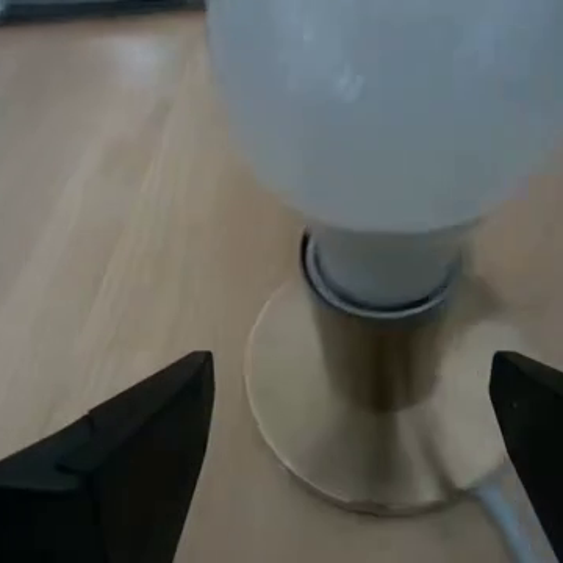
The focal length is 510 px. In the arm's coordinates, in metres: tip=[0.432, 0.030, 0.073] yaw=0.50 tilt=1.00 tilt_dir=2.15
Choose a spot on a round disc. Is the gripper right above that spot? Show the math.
Round disc: pixel (391, 462)
Going straight down, the gripper lands at: (366, 474)
Gap right in the picture ≈ 0.009 m
Gap up in the picture ≈ 0.003 m
Picture right, in the arm's axes = (cos(yaw), sin(yaw)) = (cos(0.50), sin(0.50)) = (0.878, 0.479)
Picture up, in the arm's axes = (-sin(yaw), cos(yaw)) = (-0.479, 0.878)
Move = gap right * picture right + gap up * picture up = 0.009 * (0.878, 0.479) + 0.003 * (-0.479, 0.878) = (0.006, 0.007) m
New position = tip + move = (0.432, 0.030) + (0.006, 0.007) = (0.438, 0.037) m
Length of the move = sqrt(0.006^2 + 0.007^2) = 0.009 m
Lined up (within 0.02 m)? 0.009 < 0.02, so yes
